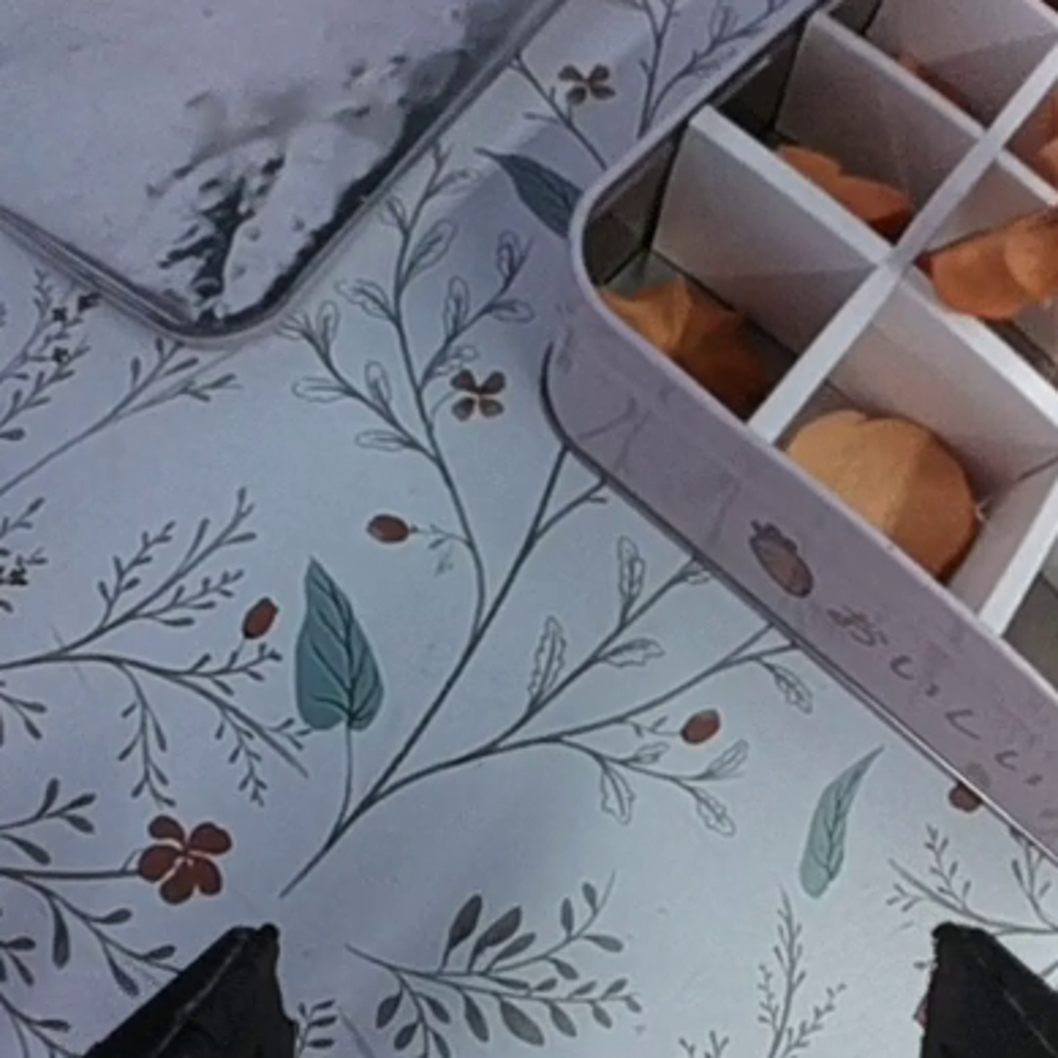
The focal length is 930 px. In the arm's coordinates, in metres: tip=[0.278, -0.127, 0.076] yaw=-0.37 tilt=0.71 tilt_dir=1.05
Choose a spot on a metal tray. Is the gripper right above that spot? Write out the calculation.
Metal tray: pixel (172, 77)
Going straight down, the gripper lands at: (559, 890)
Error right in the image ~ -0.100 m
Error up in the image ~ 0.180 m
Image right, in the arm's axes = (cos(yaw), sin(yaw)) = (cos(-0.37), sin(-0.37)) = (0.932, -0.362)
Image up, in the arm's axes = (-sin(yaw), cos(yaw)) = (0.362, 0.932)
Move = error right * image right + error up * image up = -0.100 * (0.932, -0.362) + 0.180 * (0.362, 0.932) = (-0.028, 0.204) m
New position = tip + move = (0.278, -0.127) + (-0.028, 0.204) = (0.250, 0.077) m
Distance to move = sqrt((-0.028)**2 + 0.204**2) = 0.206 m
Lined up (within 0.02 m)? 0.206 >= 0.02, so no
